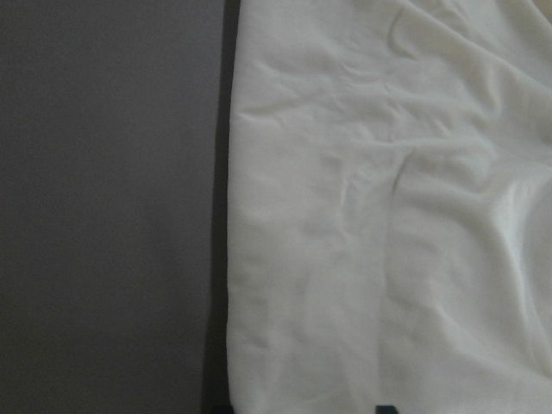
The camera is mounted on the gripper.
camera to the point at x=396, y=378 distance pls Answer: 17.6 centimeters
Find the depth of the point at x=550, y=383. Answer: 20.4 centimeters
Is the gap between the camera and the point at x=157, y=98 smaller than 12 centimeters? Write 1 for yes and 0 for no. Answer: 0
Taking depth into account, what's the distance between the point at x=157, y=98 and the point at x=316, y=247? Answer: 9.0 centimeters
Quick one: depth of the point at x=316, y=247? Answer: 17.2 centimeters
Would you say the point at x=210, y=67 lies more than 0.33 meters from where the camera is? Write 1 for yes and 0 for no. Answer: 0
